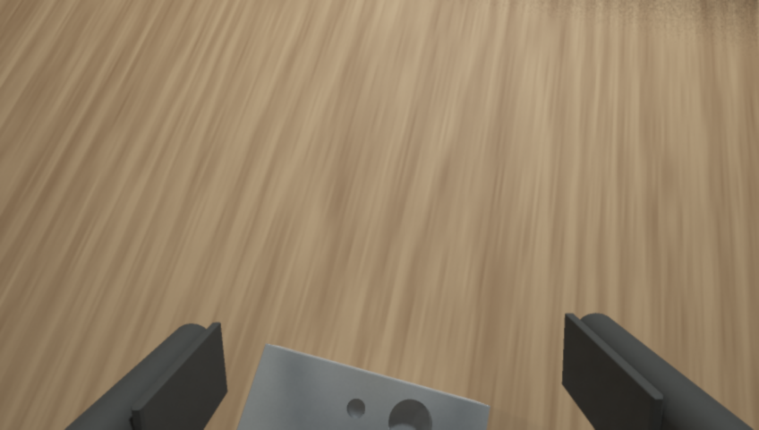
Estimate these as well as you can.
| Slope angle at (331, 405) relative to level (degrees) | 0 degrees |
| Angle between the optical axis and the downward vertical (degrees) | 20 degrees |
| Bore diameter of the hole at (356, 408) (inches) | 0.3 inches |
